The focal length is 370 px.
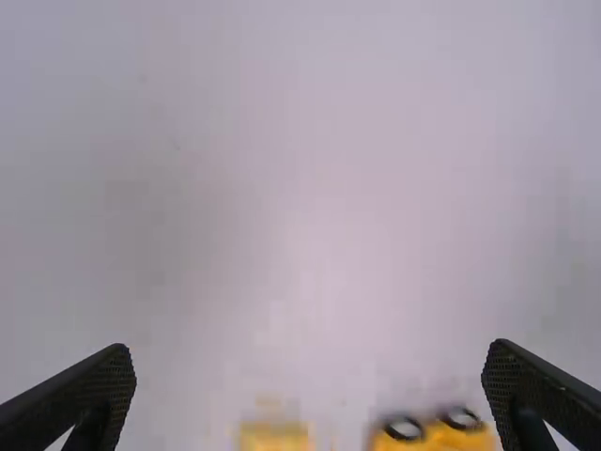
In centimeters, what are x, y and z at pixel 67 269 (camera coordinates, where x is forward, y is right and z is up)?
(22.1, -14.7, -2.4)

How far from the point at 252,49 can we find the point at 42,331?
22.1 centimetres

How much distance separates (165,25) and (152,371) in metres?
0.22

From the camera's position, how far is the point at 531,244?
0.970 ft

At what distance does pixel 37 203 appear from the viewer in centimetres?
21.7

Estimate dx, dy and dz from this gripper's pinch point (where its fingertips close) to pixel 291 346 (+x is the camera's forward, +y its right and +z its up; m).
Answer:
(0.157, -0.012, -0.046)

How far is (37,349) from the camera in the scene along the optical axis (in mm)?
218

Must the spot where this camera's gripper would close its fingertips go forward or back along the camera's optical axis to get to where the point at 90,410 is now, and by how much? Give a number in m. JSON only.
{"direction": "back", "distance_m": 0.018}

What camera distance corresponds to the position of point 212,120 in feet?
0.79

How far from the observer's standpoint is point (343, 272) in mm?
260

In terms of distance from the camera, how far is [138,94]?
0.752 ft

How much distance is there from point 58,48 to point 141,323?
175 millimetres

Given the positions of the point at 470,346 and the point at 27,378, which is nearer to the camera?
the point at 27,378

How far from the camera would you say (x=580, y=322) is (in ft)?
1.01

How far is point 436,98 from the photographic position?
276 millimetres

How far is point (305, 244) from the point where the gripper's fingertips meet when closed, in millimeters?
161

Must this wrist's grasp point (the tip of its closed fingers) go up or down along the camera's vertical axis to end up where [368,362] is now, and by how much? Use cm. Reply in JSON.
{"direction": "down", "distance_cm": 6.2}

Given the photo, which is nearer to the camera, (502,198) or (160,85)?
(160,85)

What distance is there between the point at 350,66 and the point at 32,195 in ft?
0.73

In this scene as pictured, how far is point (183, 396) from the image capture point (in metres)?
0.24

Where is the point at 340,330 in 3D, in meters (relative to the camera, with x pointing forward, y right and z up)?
(0.260, 0.022, -0.072)

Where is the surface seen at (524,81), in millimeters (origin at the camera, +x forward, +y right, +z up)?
(294, 175, 120)

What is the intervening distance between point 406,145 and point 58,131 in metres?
0.23

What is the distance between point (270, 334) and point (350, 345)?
58 millimetres
